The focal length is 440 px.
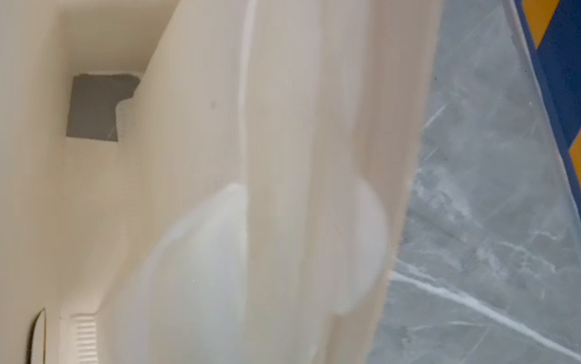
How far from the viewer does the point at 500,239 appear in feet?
0.732

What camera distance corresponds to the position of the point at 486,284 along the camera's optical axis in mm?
216

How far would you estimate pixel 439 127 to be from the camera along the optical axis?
0.721ft

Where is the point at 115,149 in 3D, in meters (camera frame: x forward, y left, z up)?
(0.155, 0.064, 0.012)

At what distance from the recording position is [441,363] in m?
0.201

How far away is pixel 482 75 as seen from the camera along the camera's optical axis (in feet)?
0.767

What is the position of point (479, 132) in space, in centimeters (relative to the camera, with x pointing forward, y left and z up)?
(22.8, -7.4, 1.8)

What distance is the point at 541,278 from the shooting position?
0.228 meters

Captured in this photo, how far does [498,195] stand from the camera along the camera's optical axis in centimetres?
22.6

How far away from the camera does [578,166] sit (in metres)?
0.312

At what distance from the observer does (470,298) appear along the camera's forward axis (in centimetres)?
21.2
